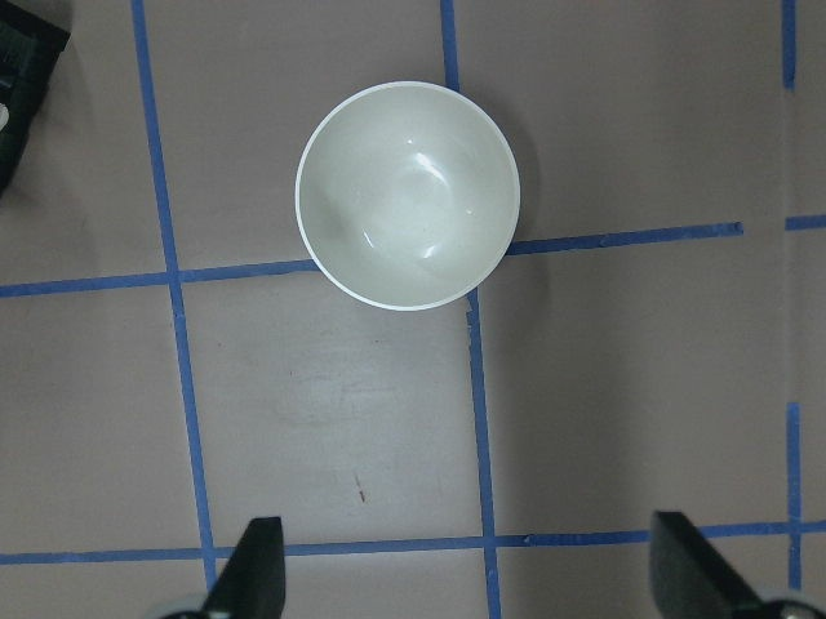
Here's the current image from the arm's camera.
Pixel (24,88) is 2.1 centimeters above the table.
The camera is 46.9 centimeters above the table.
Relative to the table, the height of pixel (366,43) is 0.0 centimeters.
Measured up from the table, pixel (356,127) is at 5.0 centimeters.
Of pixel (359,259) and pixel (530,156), pixel (359,259) is higher.
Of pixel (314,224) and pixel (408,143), pixel (314,224) is higher.
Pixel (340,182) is 3.0 centimeters above the table.
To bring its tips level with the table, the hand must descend 31.7 centimeters.
